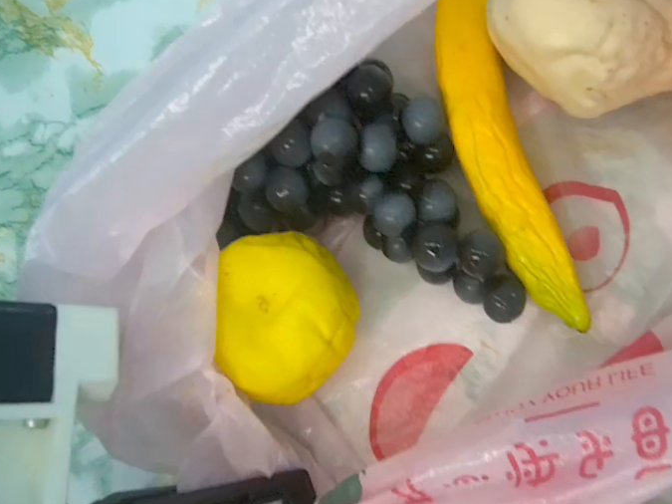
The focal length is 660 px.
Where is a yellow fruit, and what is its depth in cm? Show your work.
Location: (290, 304)
Opposite edges: (217, 317), (357, 321)
Apparent span = √((357 − 217)² + (321 − 317)²) = 140 px
True span ≈ 5.5 cm
Distance = focal length × true span ÷ apparent span = 660 × 5.5 ÷ 140 = 25.9 cm
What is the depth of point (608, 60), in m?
0.25
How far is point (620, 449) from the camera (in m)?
0.21
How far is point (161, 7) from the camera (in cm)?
37.0
